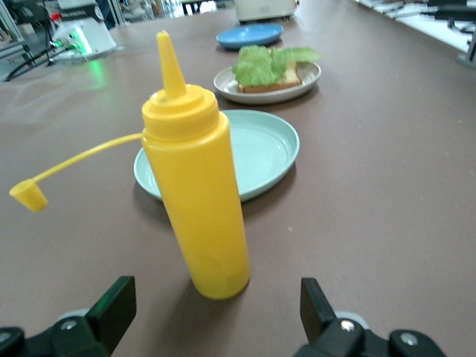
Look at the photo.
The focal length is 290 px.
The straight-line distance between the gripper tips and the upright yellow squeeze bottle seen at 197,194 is 0.055 metres.
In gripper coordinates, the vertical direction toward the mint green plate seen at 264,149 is up.
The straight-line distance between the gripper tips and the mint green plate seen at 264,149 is 0.226 metres.
